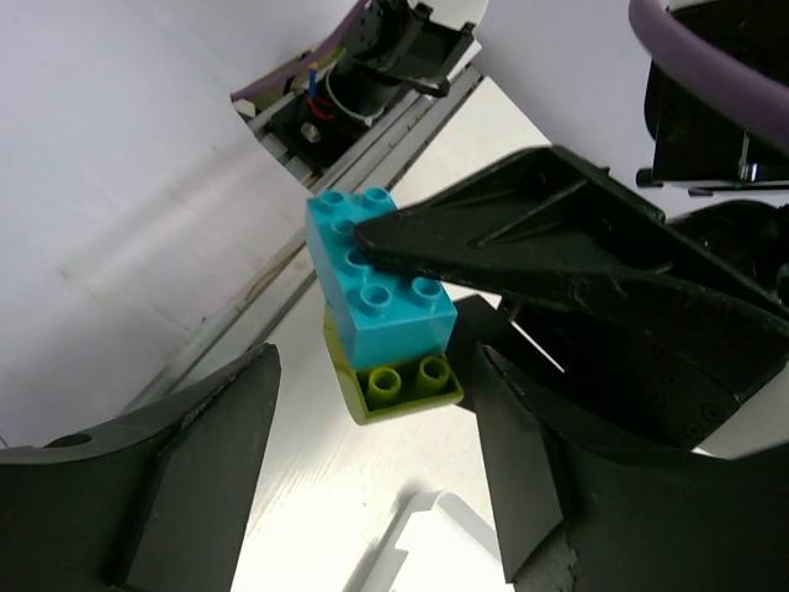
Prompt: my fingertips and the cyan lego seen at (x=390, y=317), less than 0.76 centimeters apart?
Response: nope

